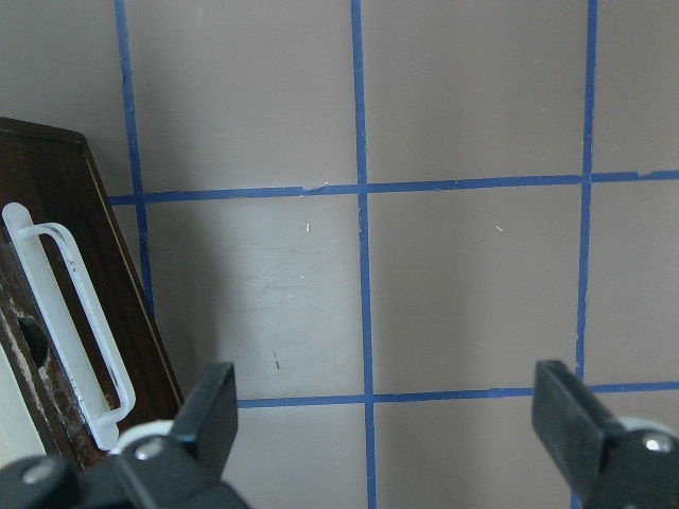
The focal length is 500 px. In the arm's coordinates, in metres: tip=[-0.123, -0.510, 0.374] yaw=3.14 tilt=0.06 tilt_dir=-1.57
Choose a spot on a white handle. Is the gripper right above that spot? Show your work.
White handle: at (24, 233)
Spot straight below the gripper: (367, 237)
Gap right in the image ≈ -0.255 m
Gap up in the image ≈ 0.027 m
Image right, in the arm's axes = (cos(yaw), sin(yaw)) = (cos(3.14), sin(3.14)) = (-1.000, 0.002)
Image up, in the arm's axes = (-sin(yaw), cos(yaw)) = (-0.002, -1.000)
Move = gap right × image right + gap up × image up = -0.255 × (-1.000, 0.002) + 0.027 × (-0.002, -1.000) = (0.255, -0.028) m
Target = tip + move = (-0.123, -0.510) + (0.255, -0.028) = (0.132, -0.538) m
Length of the move = √(0.255² + (-0.028)²) = 0.257 m
Lined up (within 0.02 m)? 0.257 ≥ 0.02, so no
